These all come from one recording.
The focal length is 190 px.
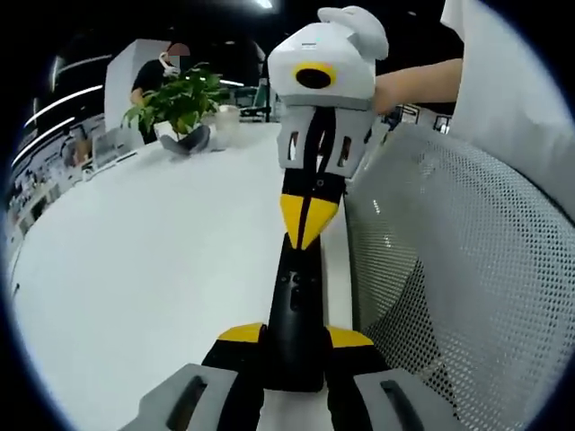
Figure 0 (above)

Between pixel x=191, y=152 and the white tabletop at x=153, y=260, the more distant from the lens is pixel x=191, y=152.
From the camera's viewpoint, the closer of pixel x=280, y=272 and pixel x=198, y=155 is pixel x=280, y=272.
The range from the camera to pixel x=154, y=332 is 104 millimeters.
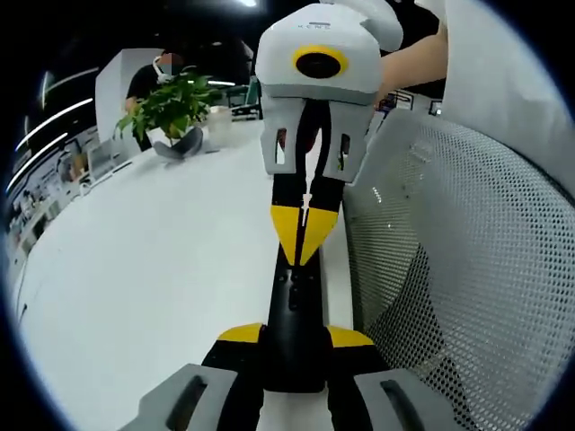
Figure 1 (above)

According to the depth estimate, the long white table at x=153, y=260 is 171 millimeters from the camera.
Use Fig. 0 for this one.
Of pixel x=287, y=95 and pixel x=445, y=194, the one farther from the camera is pixel x=445, y=194.
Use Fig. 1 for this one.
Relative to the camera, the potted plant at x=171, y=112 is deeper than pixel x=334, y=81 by 323 millimeters.
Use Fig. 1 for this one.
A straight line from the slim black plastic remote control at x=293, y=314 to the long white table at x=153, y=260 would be 173 millimeters long.
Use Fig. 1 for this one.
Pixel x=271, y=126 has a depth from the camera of 120 millimeters.
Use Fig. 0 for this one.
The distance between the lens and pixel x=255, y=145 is 586 millimeters.
